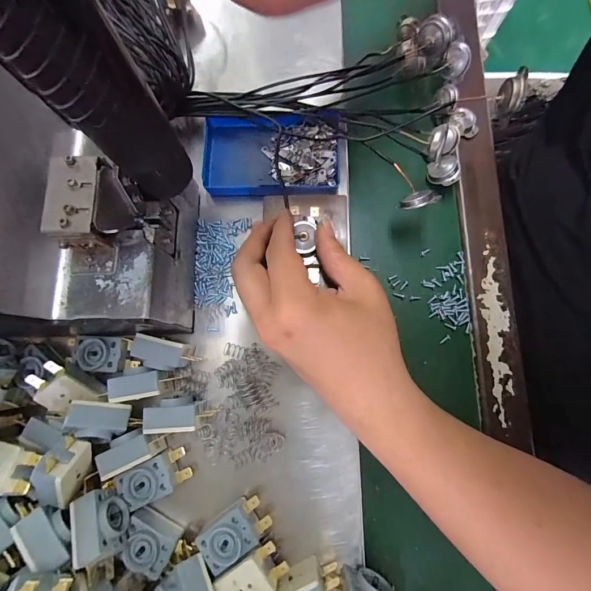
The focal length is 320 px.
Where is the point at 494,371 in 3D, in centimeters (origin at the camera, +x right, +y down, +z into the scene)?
(16.3, 6.2, 26.1)

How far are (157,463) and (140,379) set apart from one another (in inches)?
2.34

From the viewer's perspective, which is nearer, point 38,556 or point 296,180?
point 38,556

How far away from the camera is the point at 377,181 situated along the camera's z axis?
29.2cm

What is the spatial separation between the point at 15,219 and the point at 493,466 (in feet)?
1.024

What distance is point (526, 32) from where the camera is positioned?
1.329m

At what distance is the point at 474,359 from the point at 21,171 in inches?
13.08

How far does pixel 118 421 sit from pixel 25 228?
0.439 ft

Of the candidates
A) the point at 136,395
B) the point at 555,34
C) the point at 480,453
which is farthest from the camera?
the point at 555,34

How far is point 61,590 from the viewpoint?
0.550 feet

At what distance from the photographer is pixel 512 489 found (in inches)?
7.31

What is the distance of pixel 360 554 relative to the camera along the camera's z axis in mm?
224

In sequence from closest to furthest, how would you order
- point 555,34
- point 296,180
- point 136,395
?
point 136,395
point 296,180
point 555,34

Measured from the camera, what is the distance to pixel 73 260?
18.2 cm

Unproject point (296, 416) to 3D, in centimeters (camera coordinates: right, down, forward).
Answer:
(0.1, 9.0, 23.5)

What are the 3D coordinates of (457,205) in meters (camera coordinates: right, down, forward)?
(0.146, -0.081, 0.287)

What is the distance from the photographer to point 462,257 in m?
0.280

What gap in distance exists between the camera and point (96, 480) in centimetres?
21.4

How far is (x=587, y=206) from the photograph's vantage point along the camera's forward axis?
241 mm

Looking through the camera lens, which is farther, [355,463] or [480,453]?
[355,463]

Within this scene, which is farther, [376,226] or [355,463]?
[376,226]

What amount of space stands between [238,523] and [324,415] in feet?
0.294

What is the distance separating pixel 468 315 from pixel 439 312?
0.024 metres
